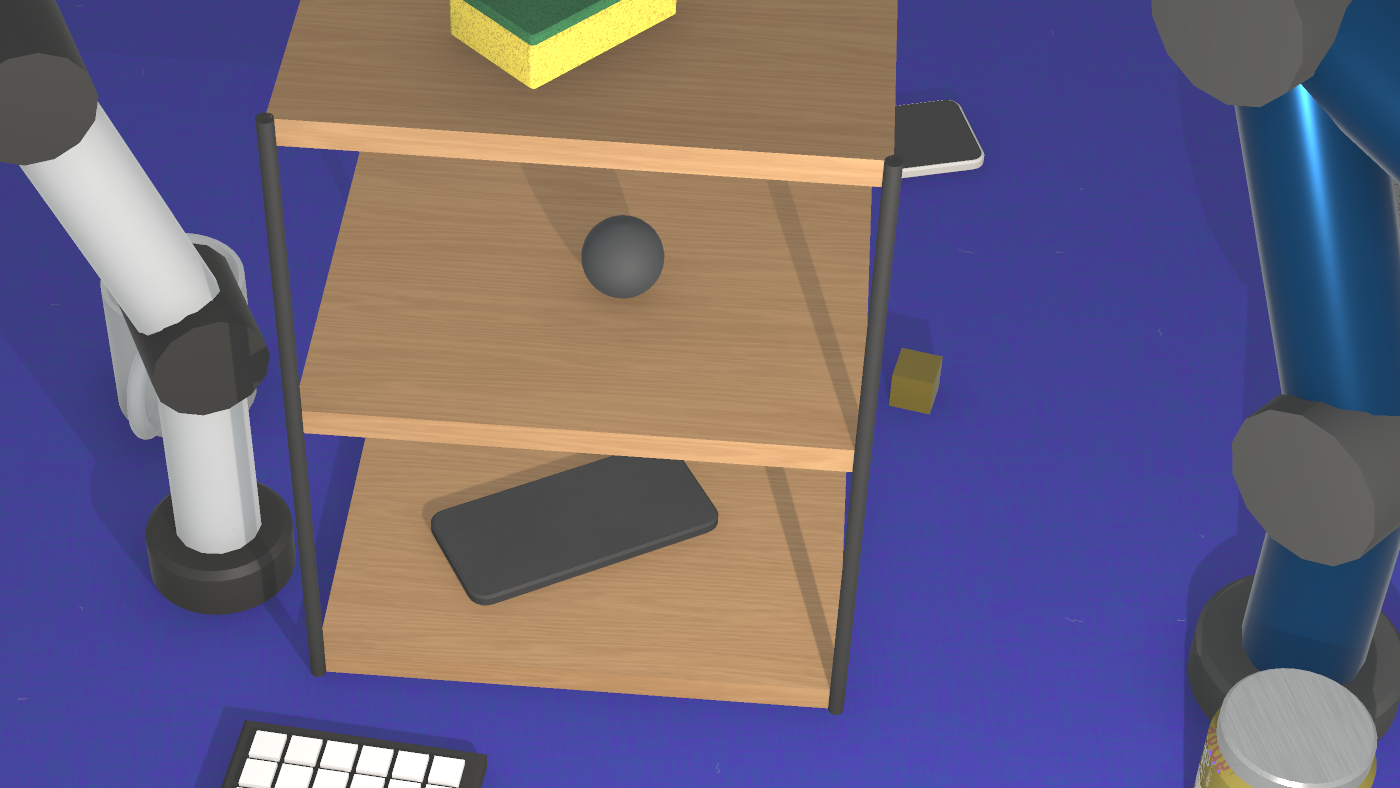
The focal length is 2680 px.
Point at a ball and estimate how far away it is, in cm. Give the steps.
Pixel: (622, 256)
Edge pixels: (593, 227), (651, 285)
Span in the image = √((651 - 593)² + (285 - 227)²) = 82 px
Real span ≈ 4.2 cm
Distance from the camera = focal length · real span / span in the image = 2680 · 4.2 / 82 = 137.3 cm
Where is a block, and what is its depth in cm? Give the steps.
Pixel: (915, 381)
Edge pixels: (909, 409), (921, 352)
Span in the image = √((921 - 909)² + (409 - 352)²) = 58 px
Real span ≈ 3.6 cm
Distance from the camera = focal length · real span / span in the image = 2680 · 3.6 / 58 = 166.3 cm
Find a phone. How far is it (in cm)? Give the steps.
Pixel: (570, 524)
Edge pixels: (449, 563), (696, 481)
Span in the image = √((696 - 449)² + (563 - 481)²) = 260 px
Real span ≈ 15.2 cm
Distance from the camera = focal length · real span / span in the image = 2680 · 15.2 / 260 = 156.7 cm
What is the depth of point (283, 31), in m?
1.881
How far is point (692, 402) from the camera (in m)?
1.337
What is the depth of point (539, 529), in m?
1.508
